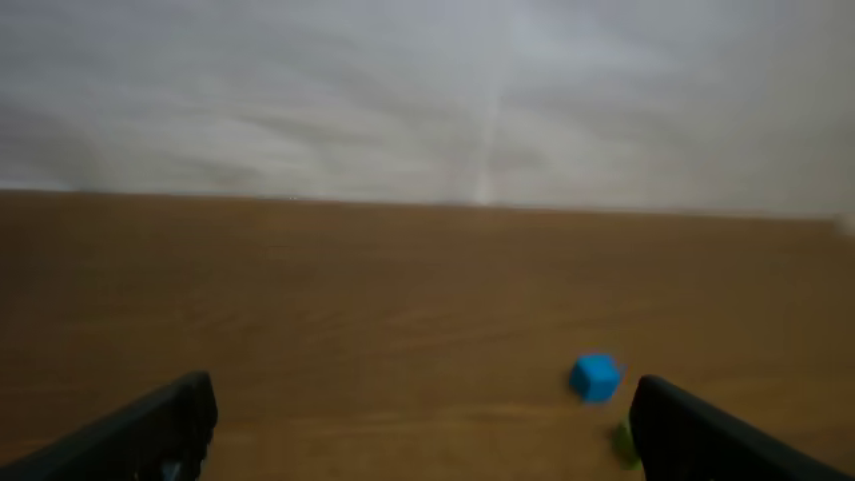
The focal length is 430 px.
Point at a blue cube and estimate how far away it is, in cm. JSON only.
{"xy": [595, 374], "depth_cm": 34.0}
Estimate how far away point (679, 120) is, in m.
0.69
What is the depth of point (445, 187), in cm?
67.0
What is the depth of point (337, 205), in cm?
63.3
